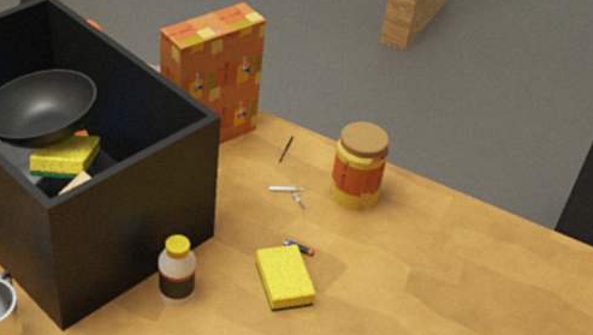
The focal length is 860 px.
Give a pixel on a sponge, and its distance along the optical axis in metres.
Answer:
(66, 157), 1.068 metres

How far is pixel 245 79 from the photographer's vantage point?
4.353ft

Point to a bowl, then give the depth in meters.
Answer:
[40,108], 1.159 meters

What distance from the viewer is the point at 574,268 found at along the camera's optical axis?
1258mm

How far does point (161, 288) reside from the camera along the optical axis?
3.655 feet

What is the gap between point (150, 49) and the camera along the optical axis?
113.93 inches

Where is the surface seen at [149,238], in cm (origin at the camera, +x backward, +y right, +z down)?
(-110.8, -19.1, 9.3)

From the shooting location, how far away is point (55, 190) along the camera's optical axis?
125.8 cm

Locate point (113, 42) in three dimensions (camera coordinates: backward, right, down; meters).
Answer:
(-1.181, -0.255, -0.174)

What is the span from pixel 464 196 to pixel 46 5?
69.9cm

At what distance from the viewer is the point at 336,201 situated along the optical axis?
129.7cm

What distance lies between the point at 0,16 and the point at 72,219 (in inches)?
15.65

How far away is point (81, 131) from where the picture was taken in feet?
4.293

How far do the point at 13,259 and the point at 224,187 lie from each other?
0.346 metres

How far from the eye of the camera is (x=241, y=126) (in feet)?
4.551
